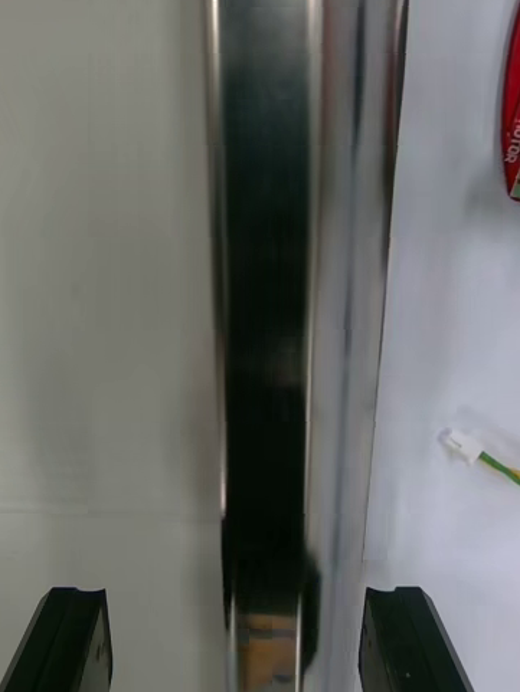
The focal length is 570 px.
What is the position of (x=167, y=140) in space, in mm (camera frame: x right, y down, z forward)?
(-15, -33, 88)

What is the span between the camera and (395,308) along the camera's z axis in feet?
0.31

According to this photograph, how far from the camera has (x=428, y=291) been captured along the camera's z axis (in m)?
0.09

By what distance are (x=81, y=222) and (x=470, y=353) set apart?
0.07 m

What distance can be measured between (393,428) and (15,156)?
0.261 ft

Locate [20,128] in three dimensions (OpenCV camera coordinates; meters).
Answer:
(-0.039, -0.035, 0.089)

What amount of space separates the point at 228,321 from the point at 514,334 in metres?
0.06

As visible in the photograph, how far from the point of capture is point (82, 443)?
11.2 centimetres

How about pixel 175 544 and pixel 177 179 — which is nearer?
pixel 177 179

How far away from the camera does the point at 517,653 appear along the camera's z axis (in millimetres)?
120

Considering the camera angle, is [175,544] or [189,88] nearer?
[189,88]

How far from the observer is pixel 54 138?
0.294 feet

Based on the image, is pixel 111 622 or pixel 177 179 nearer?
pixel 177 179

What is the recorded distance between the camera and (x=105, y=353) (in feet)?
0.34

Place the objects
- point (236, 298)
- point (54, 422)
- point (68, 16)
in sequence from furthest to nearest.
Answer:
point (54, 422) → point (68, 16) → point (236, 298)

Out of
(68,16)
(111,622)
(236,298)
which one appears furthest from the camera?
(111,622)

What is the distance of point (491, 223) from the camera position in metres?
0.09

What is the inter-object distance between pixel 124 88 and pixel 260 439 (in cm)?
5.8

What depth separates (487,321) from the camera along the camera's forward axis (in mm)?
93

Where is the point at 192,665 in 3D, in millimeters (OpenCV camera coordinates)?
(-16, 75, 133)

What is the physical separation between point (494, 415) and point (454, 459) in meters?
0.01

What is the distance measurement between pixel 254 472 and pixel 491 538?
0.06 metres

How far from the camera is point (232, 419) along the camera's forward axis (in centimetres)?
6.6
